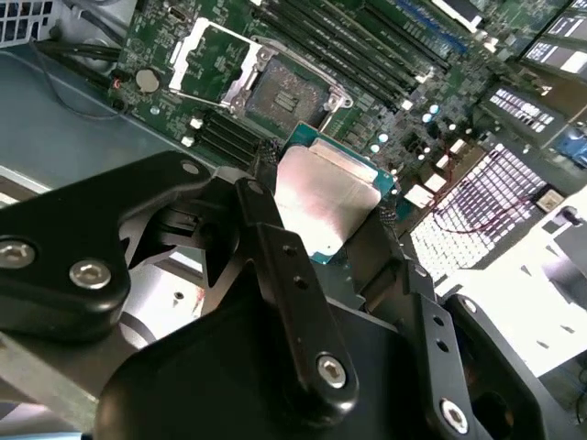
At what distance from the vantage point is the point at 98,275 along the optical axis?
0.06 m

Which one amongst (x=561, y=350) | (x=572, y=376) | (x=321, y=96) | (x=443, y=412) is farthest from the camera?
(x=572, y=376)

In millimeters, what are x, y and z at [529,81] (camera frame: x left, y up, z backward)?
(-171, 98, -258)

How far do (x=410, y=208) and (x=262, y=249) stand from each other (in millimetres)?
307

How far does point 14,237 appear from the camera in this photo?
0.06m

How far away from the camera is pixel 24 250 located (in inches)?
2.38

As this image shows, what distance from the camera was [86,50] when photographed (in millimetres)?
320

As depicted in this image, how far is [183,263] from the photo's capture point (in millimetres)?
240

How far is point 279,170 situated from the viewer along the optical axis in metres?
0.14

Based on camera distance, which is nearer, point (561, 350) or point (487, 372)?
point (487, 372)

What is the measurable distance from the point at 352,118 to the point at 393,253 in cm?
23.0

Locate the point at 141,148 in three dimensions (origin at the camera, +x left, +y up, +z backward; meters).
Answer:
(0.131, 0.061, -0.315)

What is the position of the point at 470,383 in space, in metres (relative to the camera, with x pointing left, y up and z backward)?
(-0.048, -0.044, -0.097)

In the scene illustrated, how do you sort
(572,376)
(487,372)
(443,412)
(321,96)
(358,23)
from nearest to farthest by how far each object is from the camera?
(443,412) → (487,372) → (358,23) → (321,96) → (572,376)

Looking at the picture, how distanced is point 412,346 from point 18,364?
77 millimetres

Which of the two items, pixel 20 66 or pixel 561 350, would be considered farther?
pixel 561 350

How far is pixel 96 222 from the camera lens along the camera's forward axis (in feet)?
0.24

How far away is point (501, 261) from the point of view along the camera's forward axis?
0.733 feet

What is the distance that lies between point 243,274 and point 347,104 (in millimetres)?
269

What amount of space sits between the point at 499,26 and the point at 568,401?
7.853 feet

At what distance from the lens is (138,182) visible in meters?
0.09

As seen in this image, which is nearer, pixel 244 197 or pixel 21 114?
pixel 244 197

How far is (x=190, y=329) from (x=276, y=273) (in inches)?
0.82
